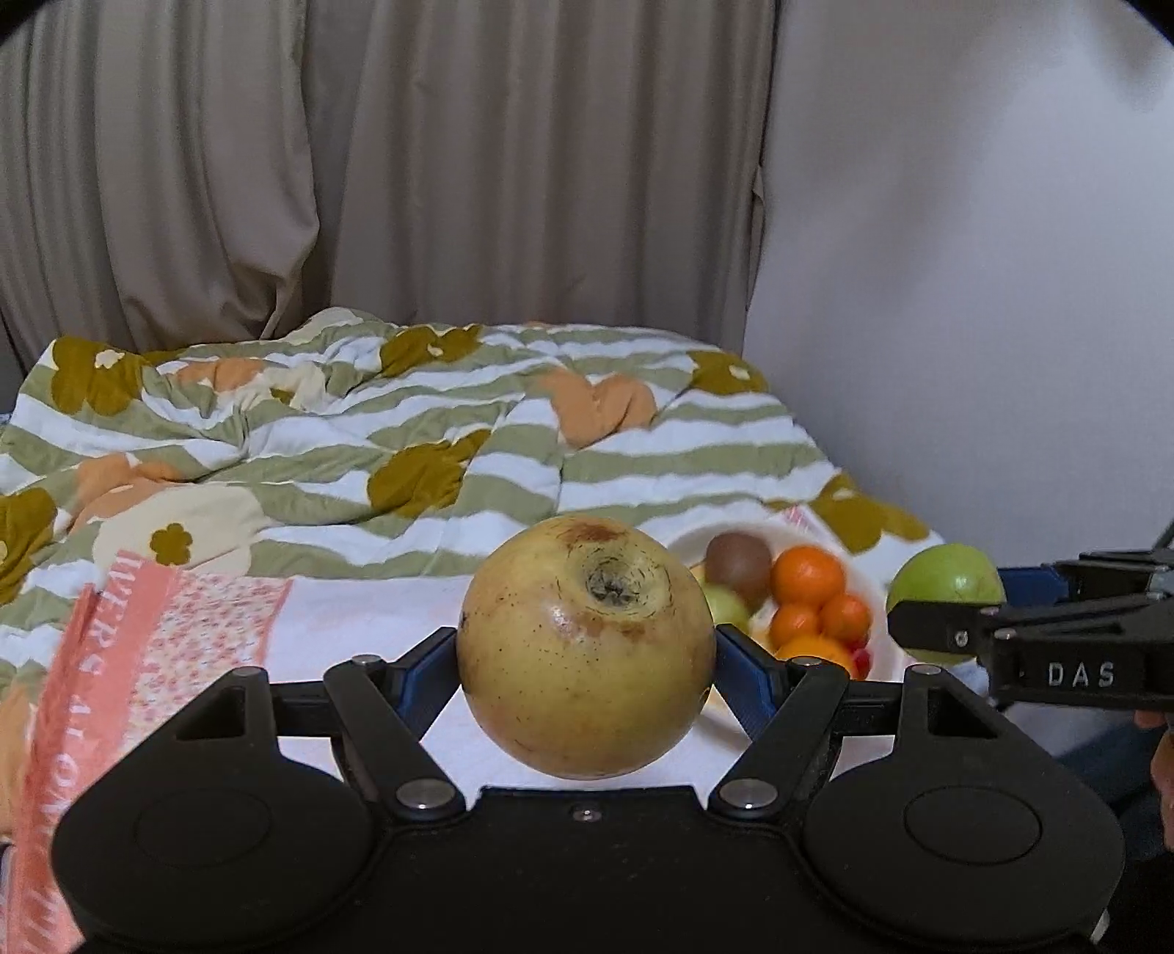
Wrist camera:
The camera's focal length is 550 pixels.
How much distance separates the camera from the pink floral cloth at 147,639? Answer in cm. 30.7 cm.
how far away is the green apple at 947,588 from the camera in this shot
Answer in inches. 6.8 in.
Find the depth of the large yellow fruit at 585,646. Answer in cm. 11.2 cm.
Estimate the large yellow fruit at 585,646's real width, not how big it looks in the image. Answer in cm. 6.3 cm.
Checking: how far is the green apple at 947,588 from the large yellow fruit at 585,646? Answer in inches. 5.9 in.
